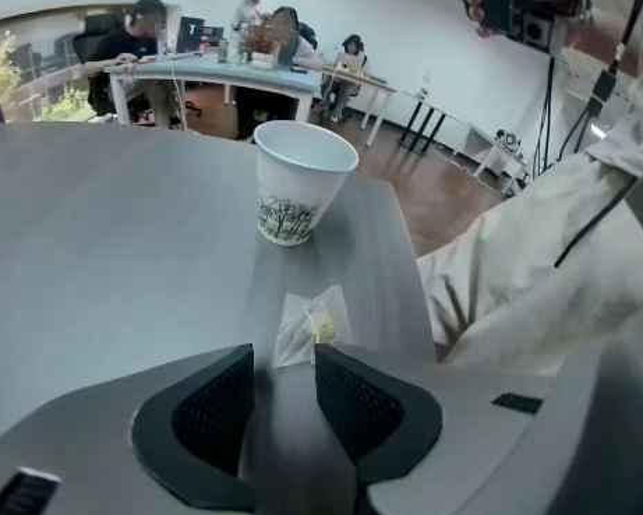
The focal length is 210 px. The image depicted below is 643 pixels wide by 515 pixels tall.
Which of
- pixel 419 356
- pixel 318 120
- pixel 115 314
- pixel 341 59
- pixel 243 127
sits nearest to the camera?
pixel 115 314

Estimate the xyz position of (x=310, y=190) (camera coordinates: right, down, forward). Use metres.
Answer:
(-0.007, -0.043, 0.131)

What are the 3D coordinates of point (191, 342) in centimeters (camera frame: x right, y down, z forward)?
(-7.6, 5.3, 10.8)

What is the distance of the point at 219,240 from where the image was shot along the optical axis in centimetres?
15.6

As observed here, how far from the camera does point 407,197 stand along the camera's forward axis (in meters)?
1.924

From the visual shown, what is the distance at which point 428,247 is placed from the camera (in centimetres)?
156.5

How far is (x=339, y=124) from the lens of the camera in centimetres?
264.1

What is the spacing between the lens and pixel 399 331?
152mm

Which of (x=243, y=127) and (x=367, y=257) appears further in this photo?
(x=243, y=127)

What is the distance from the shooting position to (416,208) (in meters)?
1.847

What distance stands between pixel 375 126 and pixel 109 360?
9.437ft

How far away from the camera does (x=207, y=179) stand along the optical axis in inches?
7.71

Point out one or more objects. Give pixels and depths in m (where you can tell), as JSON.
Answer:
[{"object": "small clear packet", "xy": [310, 325]}, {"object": "cup", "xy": [303, 180], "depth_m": 0.124}]

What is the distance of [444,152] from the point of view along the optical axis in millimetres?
3542

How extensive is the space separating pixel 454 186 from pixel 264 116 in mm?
2524

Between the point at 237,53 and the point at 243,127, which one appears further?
the point at 243,127

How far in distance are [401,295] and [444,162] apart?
12.845ft

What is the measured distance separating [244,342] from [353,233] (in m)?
0.134
